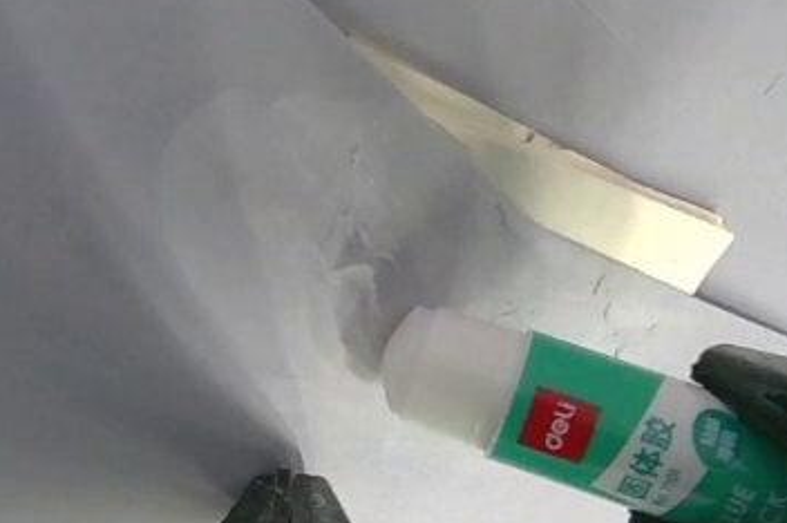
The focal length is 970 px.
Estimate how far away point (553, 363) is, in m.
0.128
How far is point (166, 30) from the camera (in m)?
0.105
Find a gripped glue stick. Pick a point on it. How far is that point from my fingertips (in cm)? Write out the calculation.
Where the fingertips would meet: at (292, 498), depth ≈ 14.9 cm
Gripped glue stick: at (620, 432), depth ≈ 12.5 cm
Ahead = object depth − fingertip depth = 12.5 − 14.9 = -2.4 cm
Right of the fingertips ≈ 4.3 cm
Down from the fingertips ≈ -1.1 cm
Total distance = √(ahead² + right² + down²) = √((-2.4)² + 4.3² + (-1.1)²) = 5.0 cm
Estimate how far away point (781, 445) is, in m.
0.122
